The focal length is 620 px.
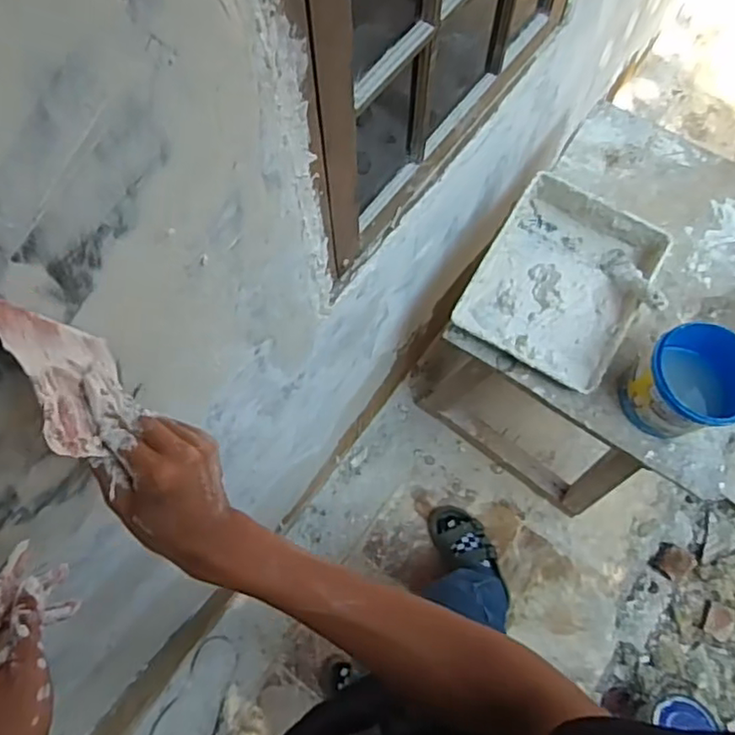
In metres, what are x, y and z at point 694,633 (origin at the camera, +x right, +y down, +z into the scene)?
(0.829, 0.675, 1.614)

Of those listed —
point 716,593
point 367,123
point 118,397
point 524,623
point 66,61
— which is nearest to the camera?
point 66,61

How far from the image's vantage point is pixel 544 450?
5.289ft

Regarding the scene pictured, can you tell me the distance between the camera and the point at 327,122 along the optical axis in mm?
599

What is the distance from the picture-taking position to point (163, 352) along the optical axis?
581mm

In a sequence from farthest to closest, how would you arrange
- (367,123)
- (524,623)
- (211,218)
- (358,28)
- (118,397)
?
(524,623) > (367,123) > (358,28) > (211,218) > (118,397)

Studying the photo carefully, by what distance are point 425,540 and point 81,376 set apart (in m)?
1.234

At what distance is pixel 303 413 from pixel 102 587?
41.0 centimetres

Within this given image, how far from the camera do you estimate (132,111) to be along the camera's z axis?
0.378 m

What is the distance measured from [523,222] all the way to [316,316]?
1.814 feet

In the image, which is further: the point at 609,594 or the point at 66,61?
the point at 609,594

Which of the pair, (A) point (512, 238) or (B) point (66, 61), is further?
(A) point (512, 238)

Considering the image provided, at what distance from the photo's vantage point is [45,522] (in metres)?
0.572

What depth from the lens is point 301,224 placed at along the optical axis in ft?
2.201

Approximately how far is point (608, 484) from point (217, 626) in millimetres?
951

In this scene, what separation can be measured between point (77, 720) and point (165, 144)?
3.306 feet

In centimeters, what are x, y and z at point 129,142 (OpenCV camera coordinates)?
(-15.2, -14.4, 39.0)

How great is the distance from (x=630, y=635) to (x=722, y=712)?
0.275m

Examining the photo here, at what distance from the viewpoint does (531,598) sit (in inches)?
58.87

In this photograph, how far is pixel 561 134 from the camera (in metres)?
1.528

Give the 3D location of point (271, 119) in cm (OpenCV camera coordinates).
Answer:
(-8.0, -20.8, 51.3)

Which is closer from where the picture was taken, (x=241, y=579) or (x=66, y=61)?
(x=66, y=61)

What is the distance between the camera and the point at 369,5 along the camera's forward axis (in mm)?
1062
